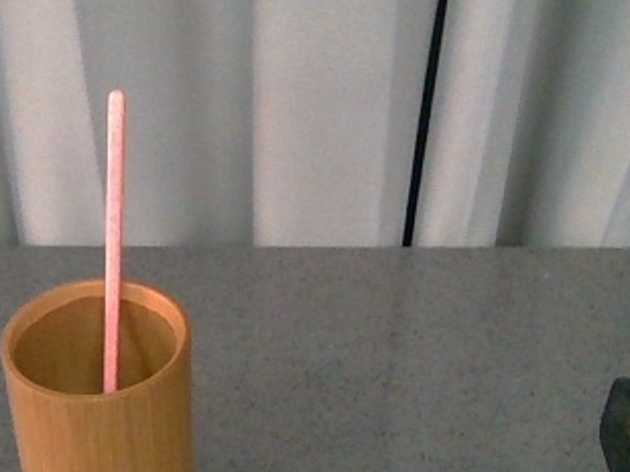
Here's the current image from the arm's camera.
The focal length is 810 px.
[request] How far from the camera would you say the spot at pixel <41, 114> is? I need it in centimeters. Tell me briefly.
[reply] In camera coordinates, the spot at pixel <41, 114> has a depth of 57.7 centimetres.
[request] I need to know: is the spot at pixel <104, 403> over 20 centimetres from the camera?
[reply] yep
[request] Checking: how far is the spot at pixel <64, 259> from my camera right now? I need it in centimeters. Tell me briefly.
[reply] Along the camera's viewing axis, the spot at pixel <64, 259> is 61.7 centimetres out.
